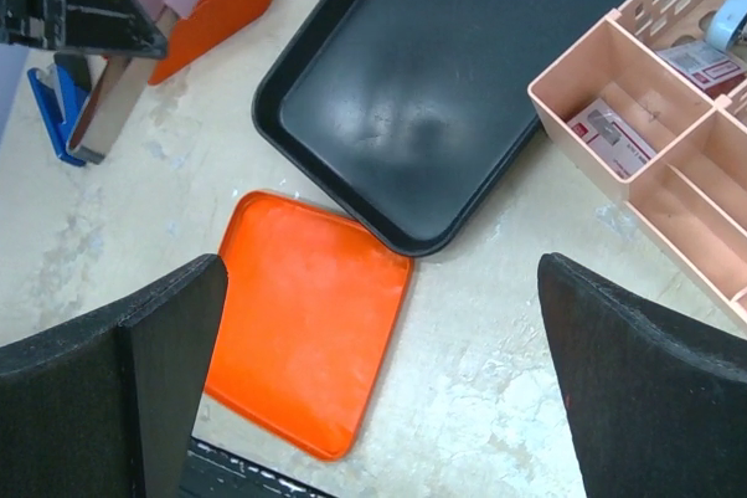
(1) in the picture, is the orange lid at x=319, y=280 down or up relative to the black tray at x=392, y=107?
Solution: down
(2) Can you say whether moving the gripper left would take it away from the orange lid?
Solution: no
